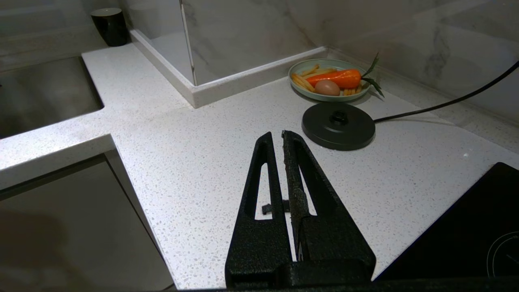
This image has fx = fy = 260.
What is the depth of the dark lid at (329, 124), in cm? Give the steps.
True size ≈ 13.9 cm
Opposite edges: (302, 120), (374, 132)
Size in pixels = sqrt((374 - 302)^2 + (132 - 120)^2) = 73 px
Depth = focal length * true size / size in pixels = 260 * 13.9 / 73 = 49.5 cm
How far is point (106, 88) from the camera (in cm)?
66.0
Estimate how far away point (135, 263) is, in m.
0.814
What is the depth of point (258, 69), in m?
0.642
